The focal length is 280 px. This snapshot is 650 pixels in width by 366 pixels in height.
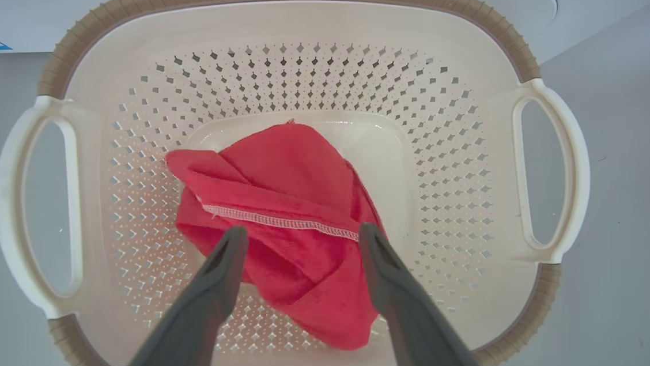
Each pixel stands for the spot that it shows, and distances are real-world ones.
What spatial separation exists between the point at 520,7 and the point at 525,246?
16.4cm

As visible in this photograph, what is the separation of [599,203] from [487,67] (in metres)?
0.335

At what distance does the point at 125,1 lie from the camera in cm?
13.6

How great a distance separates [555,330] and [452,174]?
29.5 cm

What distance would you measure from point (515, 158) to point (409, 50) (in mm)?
92

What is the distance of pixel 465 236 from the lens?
189 mm

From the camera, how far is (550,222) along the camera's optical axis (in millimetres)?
337

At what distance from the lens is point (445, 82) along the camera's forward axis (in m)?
0.185

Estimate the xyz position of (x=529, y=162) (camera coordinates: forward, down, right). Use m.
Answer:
(0.336, -0.025, 0.245)

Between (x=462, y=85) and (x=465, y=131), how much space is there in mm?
29

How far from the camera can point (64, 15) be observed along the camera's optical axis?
176 millimetres

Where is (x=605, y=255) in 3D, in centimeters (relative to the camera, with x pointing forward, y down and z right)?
(35.2, 9.3, 36.1)

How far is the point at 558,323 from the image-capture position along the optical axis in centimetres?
33.4

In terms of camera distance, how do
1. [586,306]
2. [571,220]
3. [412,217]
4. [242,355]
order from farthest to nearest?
1. [586,306]
2. [412,217]
3. [242,355]
4. [571,220]

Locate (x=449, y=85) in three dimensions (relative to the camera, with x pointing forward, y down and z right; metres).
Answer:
(0.184, -0.064, 0.082)

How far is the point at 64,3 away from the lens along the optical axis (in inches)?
6.50

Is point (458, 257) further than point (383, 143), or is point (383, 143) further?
point (383, 143)

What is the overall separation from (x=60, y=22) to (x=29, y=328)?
26.9cm

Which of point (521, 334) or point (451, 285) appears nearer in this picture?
point (521, 334)

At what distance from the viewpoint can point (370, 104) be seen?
0.240 meters

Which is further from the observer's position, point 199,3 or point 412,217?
point 412,217

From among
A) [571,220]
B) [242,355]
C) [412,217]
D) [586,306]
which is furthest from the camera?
[586,306]

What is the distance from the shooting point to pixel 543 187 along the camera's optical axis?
339 millimetres
